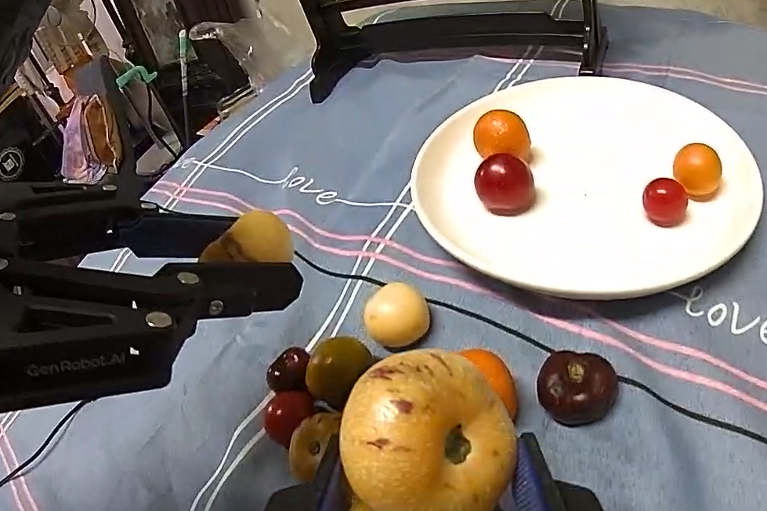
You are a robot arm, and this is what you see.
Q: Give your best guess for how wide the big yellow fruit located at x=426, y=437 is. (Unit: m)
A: 0.042
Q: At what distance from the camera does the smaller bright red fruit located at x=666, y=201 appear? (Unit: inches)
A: 11.0
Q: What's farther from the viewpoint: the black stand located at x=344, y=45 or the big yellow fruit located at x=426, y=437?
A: black stand
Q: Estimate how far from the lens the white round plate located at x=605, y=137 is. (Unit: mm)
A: 361
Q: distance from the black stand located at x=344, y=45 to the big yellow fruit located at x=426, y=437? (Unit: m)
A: 0.621
